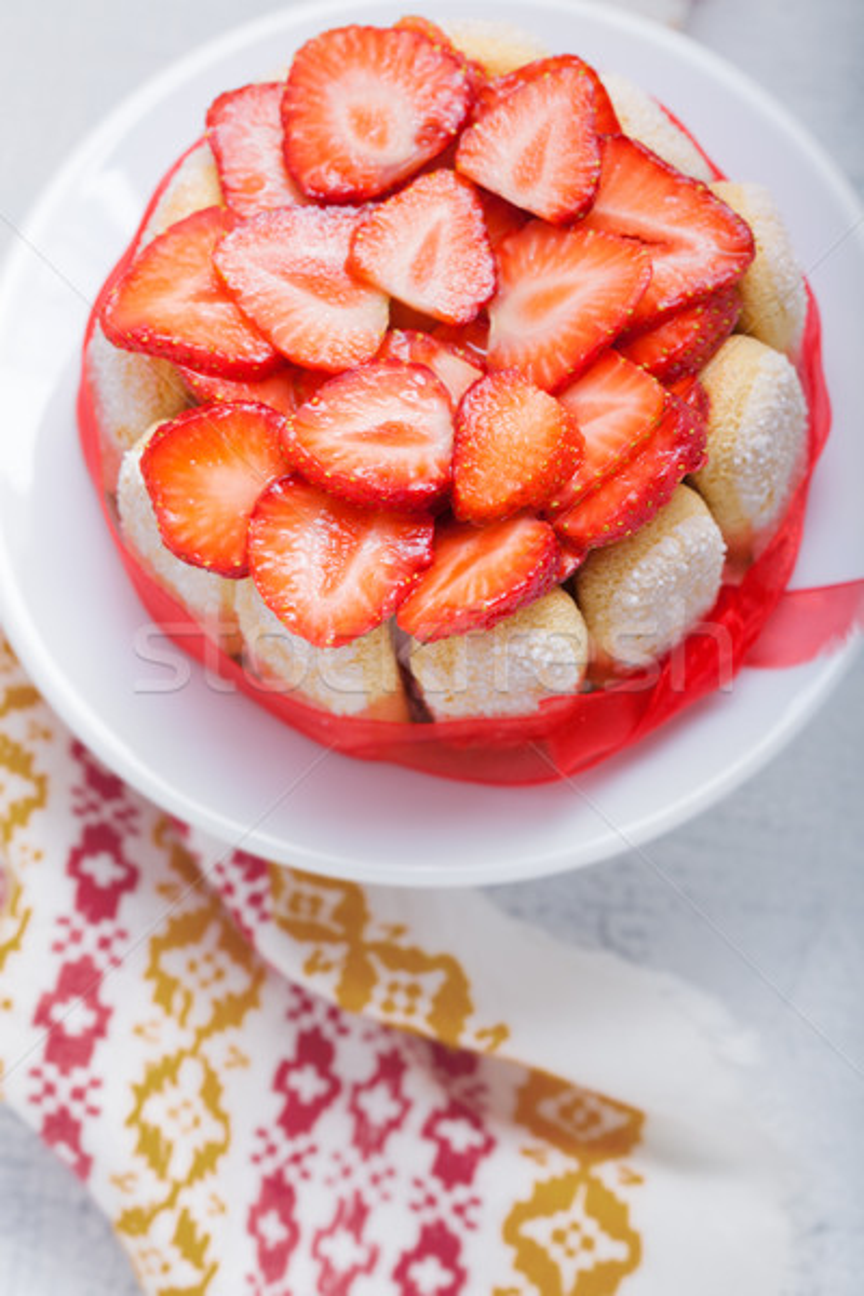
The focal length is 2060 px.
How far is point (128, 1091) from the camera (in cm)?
52.0
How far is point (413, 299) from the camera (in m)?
0.45
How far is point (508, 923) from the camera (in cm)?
55.3
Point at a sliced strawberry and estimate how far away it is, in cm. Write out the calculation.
Location: (668, 227)
Endpoints: (603, 141), (718, 288)
Apparent size = sqrt((718 - 603)^2 + (288 - 141)^2) = 187 px
Actual size: about 4.1 cm
Depth = focal length * actual size / apparent size = 2060 * 4.1 / 187 = 45.2 cm
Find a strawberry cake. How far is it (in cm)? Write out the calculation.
Location: (448, 381)
Endpoints: (91, 413), (798, 342)
Apparent size = sqrt((798 - 91)^2 + (413 - 342)^2) = 711 px
Actual size: about 15.6 cm
Depth = focal length * actual size / apparent size = 2060 * 15.6 / 711 = 45.2 cm
